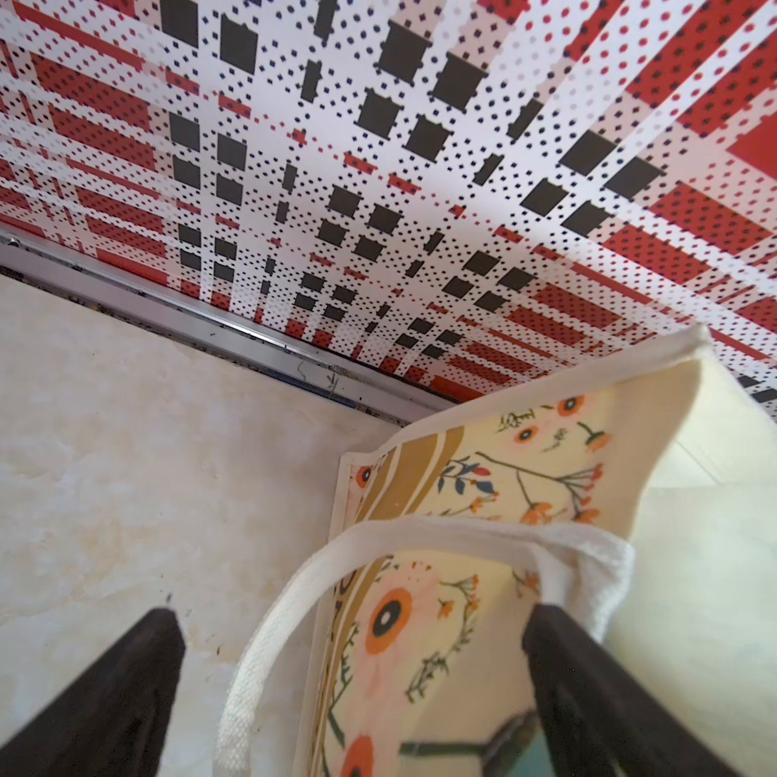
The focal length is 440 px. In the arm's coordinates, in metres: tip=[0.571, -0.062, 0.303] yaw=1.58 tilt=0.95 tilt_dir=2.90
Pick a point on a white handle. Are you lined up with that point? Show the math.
White handle: at (580, 559)
Where the gripper would land, going straight down: (267, 617)
Offset right in the picture ≈ 0.063 m
Offset up in the picture ≈ 0.015 m
Picture right, in the arm's axes = (cos(yaw), sin(yaw)) = (cos(1.58), sin(1.58)) = (-0.009, 1.000)
Picture up, in the arm's axes = (-sin(yaw), cos(yaw)) = (-1.000, -0.009)
Move = offset right × picture right + offset up × picture up = 0.063 × (-0.009, 1.000) + 0.015 × (-1.000, -0.009) = (-0.016, 0.063) m
New position = tip + move = (0.571, -0.062) + (-0.016, 0.063) = (0.555, 0.001) m
Length of the move = √((-0.016)² + 0.063²) = 0.065 m
Lined up (within 0.02 m)? 0.065 ≥ 0.02, so no
